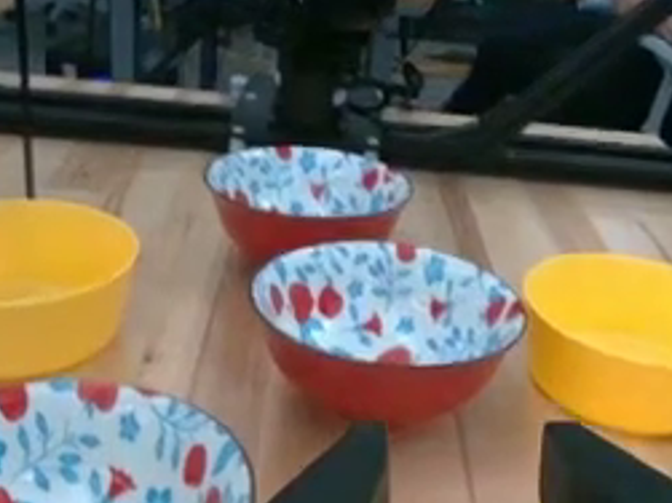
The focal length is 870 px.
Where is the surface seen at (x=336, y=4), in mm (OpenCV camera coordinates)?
(1, -180, 650)

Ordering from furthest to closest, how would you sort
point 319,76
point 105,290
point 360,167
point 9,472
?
point 319,76 → point 360,167 → point 105,290 → point 9,472

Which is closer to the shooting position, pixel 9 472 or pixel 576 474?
pixel 576 474

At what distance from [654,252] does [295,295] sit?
1.018ft

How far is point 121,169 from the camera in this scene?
2.190ft

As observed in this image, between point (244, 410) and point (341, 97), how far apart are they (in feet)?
1.247

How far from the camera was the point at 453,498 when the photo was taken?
0.342 m

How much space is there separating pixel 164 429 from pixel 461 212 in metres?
0.393

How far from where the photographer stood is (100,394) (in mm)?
300

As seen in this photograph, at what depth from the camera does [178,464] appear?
29.0cm

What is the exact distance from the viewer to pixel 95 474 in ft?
0.983

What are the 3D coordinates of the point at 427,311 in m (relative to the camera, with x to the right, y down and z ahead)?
(0.045, 0.030, 0.427)

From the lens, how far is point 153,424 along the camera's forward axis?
0.296 metres

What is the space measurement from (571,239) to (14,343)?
1.268 ft

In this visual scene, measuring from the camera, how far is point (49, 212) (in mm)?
467

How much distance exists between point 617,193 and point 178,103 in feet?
1.265

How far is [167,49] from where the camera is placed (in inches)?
115.21

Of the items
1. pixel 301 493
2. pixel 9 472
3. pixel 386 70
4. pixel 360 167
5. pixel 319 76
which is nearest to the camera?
pixel 301 493

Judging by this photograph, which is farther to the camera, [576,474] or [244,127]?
[244,127]

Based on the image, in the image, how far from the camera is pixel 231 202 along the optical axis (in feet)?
1.544

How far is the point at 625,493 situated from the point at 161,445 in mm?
234

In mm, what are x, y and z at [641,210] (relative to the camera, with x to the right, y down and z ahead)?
(246, -33, 686)

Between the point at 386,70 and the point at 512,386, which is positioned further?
the point at 386,70
